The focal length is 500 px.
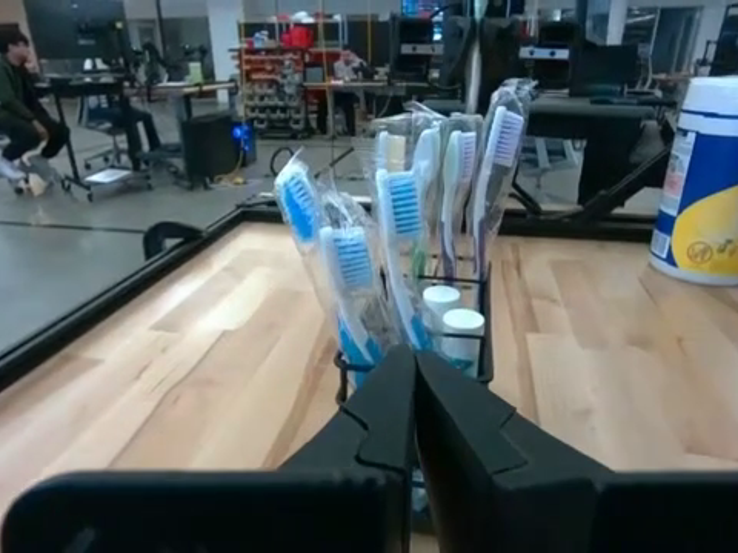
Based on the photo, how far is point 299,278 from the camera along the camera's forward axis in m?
0.65

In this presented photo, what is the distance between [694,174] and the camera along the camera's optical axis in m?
0.59

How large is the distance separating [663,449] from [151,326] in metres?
0.49

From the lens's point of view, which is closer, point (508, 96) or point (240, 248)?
point (508, 96)

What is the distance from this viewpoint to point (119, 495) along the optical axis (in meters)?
0.04

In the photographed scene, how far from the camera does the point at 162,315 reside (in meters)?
0.56

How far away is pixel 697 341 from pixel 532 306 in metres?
0.17

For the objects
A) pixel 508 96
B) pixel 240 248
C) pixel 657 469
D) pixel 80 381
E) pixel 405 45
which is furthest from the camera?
pixel 240 248

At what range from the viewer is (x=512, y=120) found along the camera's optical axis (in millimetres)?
291

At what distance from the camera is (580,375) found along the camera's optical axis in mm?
456

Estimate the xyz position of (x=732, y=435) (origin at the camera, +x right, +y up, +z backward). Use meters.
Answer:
(0.283, -0.124, -0.382)

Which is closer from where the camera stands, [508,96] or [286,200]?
[286,200]

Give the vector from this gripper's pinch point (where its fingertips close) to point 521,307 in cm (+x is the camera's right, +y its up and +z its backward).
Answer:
(16.7, -1.6, -46.7)

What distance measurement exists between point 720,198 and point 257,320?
554 millimetres

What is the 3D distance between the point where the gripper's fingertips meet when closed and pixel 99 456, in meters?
0.36

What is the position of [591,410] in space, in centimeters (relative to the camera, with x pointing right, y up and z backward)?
(18.5, -11.2, -41.2)

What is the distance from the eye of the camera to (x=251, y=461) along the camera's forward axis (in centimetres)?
37.0

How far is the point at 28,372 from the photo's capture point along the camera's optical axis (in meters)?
0.46

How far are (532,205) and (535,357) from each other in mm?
410

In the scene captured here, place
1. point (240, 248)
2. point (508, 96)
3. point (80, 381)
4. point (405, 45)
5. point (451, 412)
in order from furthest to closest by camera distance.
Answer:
1. point (240, 248)
2. point (405, 45)
3. point (80, 381)
4. point (508, 96)
5. point (451, 412)

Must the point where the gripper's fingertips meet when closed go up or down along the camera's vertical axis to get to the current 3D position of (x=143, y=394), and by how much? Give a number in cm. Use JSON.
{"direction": "down", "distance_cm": 8.3}

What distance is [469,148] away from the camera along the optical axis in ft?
0.97

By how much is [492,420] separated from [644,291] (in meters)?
0.63

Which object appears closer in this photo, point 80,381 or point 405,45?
point 80,381

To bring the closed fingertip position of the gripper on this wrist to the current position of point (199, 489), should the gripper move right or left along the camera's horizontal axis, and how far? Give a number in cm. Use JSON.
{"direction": "left", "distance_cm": 2.2}

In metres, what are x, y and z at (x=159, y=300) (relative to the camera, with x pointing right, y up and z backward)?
(-0.251, -0.029, -0.593)

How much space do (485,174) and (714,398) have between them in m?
0.31
